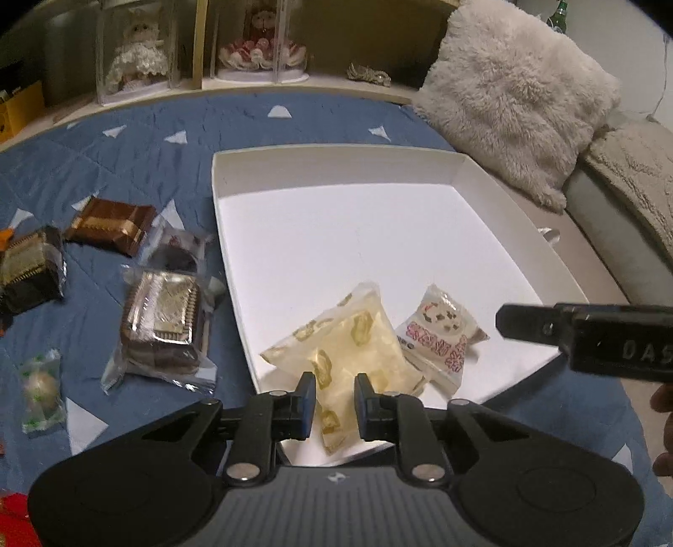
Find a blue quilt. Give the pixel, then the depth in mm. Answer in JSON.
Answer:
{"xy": [126, 168], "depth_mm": 272}

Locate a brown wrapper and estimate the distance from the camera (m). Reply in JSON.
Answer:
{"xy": [112, 225], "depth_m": 0.219}

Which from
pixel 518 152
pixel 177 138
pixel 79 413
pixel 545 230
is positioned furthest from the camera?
pixel 518 152

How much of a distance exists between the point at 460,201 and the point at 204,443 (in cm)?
40.3

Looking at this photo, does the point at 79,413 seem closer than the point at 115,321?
Yes

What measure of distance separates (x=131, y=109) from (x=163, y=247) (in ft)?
1.15

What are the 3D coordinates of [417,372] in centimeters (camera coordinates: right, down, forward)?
(5.2, 4.2, 19.5)

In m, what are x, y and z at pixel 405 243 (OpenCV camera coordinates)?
(0.069, -0.062, 0.300)

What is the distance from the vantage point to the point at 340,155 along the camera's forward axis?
0.30m

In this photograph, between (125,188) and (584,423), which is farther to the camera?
(125,188)

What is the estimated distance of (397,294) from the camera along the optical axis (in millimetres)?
260

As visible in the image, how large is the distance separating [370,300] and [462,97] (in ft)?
1.53

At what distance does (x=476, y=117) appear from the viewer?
432 mm

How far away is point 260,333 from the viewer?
216 mm

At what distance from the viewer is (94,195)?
0.24m

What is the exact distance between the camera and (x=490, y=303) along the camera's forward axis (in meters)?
0.28

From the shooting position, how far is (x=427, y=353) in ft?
0.70

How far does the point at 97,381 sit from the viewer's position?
0.539 ft

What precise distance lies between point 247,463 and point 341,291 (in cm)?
19.5
